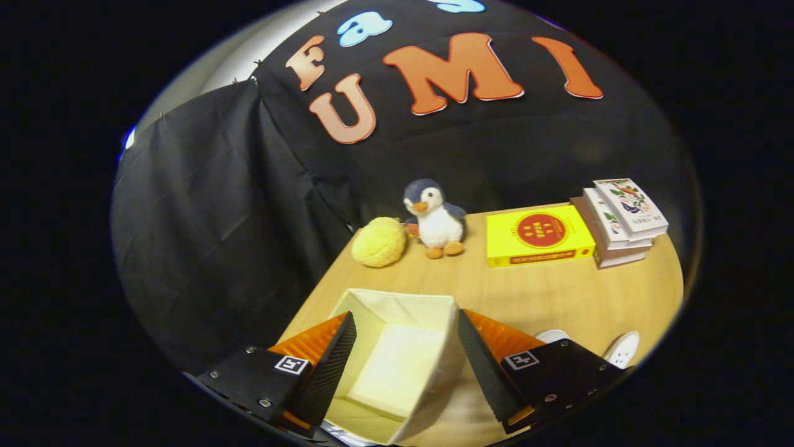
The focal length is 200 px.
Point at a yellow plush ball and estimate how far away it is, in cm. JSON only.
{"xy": [379, 243], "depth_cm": 54.7}
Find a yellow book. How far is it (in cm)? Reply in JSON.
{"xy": [536, 236], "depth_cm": 40.8}
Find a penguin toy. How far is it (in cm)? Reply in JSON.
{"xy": [434, 218], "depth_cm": 50.6}
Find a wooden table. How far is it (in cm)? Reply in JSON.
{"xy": [558, 291], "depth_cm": 30.3}
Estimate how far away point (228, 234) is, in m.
0.68
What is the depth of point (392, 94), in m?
0.56
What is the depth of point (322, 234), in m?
1.05
